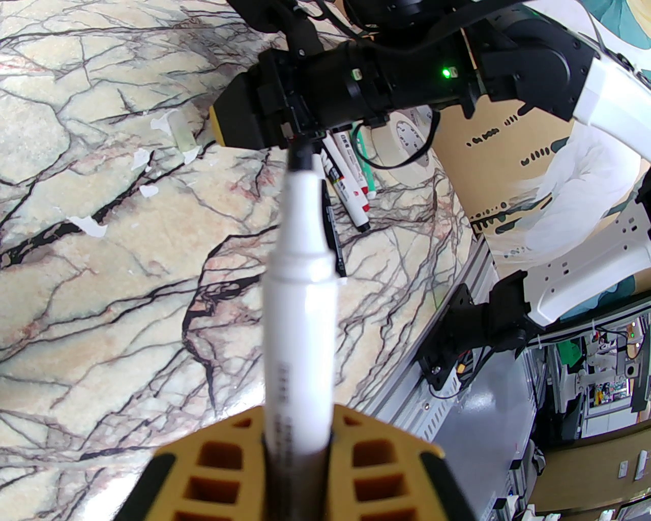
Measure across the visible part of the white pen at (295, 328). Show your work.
True size ≈ 1.3 cm
Opposite edges: (263, 328), (335, 329)
Size in the image = √((335 − 263)² + (329 − 328)²) = 72 px
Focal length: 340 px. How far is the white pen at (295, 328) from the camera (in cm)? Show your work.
Distance from the camera = focal length × true size ÷ size in the image = 340 × 1.3 ÷ 72 = 6.1 cm
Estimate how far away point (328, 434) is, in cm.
6.6
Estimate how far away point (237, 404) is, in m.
0.24
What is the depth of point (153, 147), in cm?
25.8
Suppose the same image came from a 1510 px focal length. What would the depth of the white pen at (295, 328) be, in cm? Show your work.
Distance from the camera = focal length × true size ÷ size in the image = 1510 × 1.3 ÷ 72 = 27.3 cm
